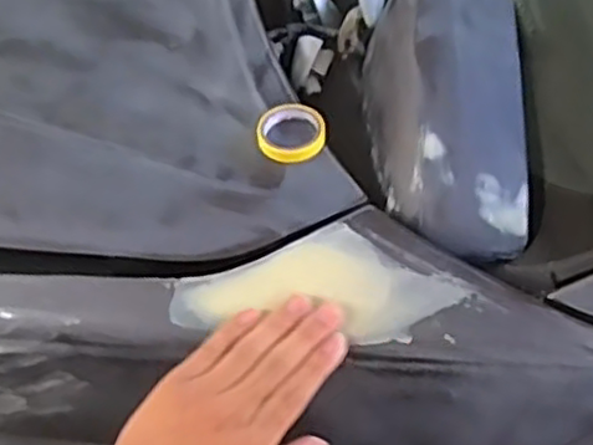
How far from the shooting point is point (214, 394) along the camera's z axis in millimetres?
516

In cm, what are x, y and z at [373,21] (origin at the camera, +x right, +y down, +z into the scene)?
(6.4, -16.5, 68.1)

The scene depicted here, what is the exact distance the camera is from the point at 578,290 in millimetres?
485

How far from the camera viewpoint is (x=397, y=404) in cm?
52.4

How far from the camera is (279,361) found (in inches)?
20.22

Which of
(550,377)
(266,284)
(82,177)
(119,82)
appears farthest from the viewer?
(119,82)

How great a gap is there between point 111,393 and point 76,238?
0.11 metres

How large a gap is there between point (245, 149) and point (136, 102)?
0.339ft

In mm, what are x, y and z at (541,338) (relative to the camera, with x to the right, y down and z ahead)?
(149, 71, 486)

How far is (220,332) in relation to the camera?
528 millimetres

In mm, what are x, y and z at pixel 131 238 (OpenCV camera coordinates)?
(-110, 11, 566)

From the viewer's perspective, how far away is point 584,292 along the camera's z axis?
0.48 meters

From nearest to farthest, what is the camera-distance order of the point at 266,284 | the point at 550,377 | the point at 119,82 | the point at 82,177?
the point at 550,377
the point at 266,284
the point at 82,177
the point at 119,82

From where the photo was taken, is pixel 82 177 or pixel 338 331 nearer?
pixel 338 331

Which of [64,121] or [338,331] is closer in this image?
[338,331]

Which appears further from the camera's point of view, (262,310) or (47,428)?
(47,428)

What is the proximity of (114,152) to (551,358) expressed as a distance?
13.17 inches

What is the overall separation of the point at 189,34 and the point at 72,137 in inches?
5.18

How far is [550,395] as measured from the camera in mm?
492

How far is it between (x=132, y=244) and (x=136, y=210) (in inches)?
1.00

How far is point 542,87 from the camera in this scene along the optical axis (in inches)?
24.71

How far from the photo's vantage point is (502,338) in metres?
0.49

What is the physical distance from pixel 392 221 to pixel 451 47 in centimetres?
13.4
